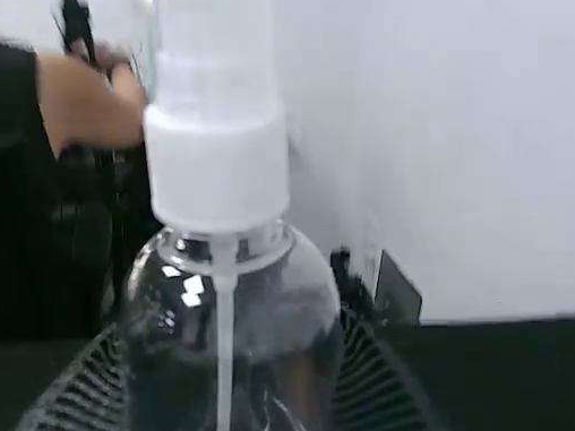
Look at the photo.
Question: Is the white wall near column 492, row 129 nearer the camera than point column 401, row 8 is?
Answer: Yes.

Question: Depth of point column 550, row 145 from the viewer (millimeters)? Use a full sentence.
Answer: The distance from the camera to point column 550, row 145 is 749 millimeters.

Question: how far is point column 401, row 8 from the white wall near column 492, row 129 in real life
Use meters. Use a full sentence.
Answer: The real-world distance between the white wall near column 492, row 129 and point column 401, row 8 is approximately 0.421 meters.

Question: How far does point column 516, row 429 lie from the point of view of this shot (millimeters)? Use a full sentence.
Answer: Along the camera's viewing axis, point column 516, row 429 is 388 millimeters out.

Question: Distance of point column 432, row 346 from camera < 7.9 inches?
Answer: No.

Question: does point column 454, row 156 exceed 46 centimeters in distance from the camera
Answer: Yes.

